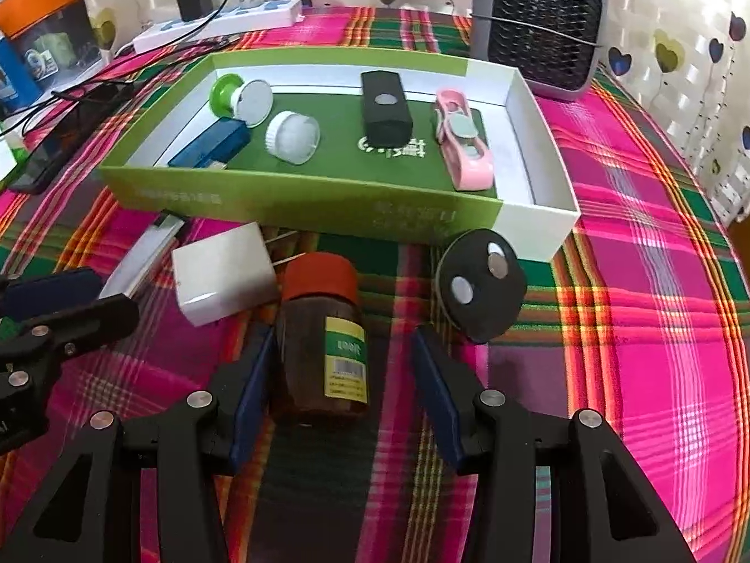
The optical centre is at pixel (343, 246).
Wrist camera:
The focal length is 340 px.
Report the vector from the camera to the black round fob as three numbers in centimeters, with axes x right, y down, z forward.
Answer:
(5.0, 1.3, 11.9)
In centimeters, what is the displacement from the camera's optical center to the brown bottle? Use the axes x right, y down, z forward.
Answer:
(-0.7, 3.9, 9.5)
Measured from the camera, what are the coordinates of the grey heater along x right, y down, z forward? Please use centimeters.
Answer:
(15.0, -18.5, 18.1)
